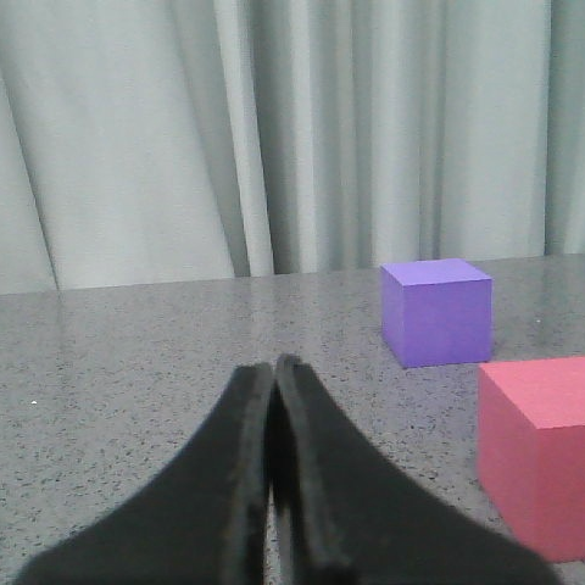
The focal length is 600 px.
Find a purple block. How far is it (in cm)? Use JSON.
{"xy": [436, 301], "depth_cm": 40.2}
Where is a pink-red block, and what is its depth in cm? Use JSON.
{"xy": [569, 425], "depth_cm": 22.0}
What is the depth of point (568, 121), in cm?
66.1
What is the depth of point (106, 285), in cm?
67.8
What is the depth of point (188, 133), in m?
0.634
